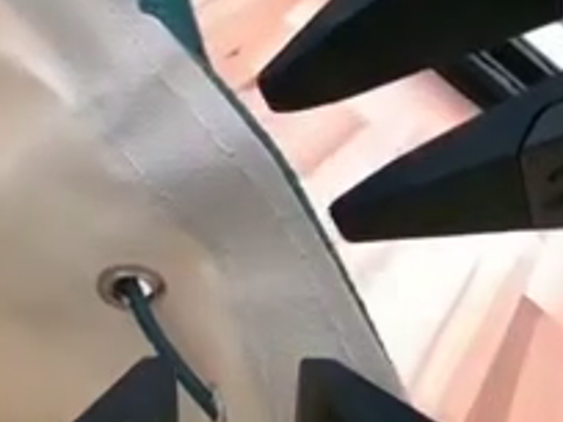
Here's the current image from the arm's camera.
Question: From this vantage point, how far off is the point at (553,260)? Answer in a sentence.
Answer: The range from the camera to the point at (553,260) is 0.488 meters.

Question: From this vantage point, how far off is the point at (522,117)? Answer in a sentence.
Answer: The range from the camera to the point at (522,117) is 0.161 meters.

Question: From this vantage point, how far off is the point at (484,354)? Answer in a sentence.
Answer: The range from the camera to the point at (484,354) is 0.408 meters.

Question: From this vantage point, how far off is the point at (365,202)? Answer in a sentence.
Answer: The range from the camera to the point at (365,202) is 0.167 meters.

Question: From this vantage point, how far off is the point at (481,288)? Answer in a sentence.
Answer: The range from the camera to the point at (481,288) is 0.438 meters.

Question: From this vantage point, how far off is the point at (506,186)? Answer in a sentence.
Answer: The range from the camera to the point at (506,186) is 0.164 meters.

